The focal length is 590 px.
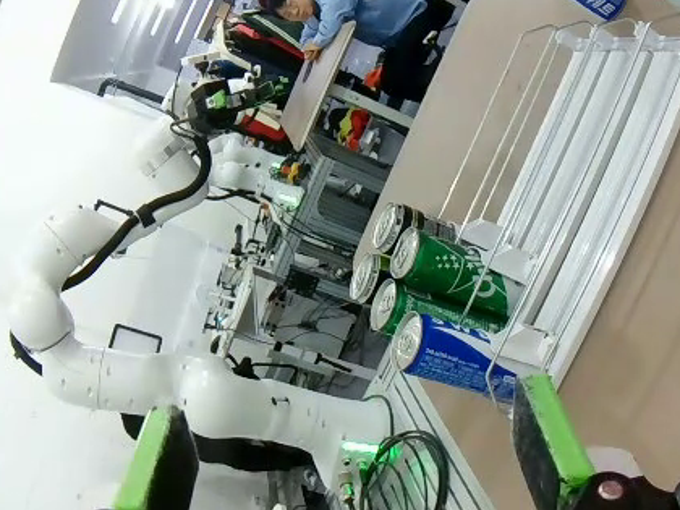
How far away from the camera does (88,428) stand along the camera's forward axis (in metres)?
3.354

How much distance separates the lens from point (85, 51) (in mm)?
4538

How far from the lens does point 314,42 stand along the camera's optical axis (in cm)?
288.2

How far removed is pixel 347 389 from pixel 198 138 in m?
2.750

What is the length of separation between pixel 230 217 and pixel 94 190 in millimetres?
1100

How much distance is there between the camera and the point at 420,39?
280.5cm

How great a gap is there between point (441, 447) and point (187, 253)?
7.906 ft

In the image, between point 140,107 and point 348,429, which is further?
point 140,107

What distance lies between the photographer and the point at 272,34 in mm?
4405

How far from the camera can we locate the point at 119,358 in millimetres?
946

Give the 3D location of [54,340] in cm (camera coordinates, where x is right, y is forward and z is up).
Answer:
(-48.3, 90.0, -14.4)

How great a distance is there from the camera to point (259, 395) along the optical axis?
98.2cm

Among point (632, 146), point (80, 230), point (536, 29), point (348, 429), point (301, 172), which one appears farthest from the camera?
point (301, 172)

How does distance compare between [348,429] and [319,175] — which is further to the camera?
[319,175]

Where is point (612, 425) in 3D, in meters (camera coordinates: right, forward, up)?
(0.210, 0.409, -0.135)

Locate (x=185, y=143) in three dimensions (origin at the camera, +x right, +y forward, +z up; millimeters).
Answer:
(-288, 1047, 204)

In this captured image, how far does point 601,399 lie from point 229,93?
76.3cm

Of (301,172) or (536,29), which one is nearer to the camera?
(536,29)

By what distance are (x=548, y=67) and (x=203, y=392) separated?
0.715m

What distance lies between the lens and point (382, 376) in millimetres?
1186

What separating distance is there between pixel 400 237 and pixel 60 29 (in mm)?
4515

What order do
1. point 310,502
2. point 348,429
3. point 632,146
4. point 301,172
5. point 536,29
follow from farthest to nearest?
point 301,172, point 310,502, point 348,429, point 536,29, point 632,146

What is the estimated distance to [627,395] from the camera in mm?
405
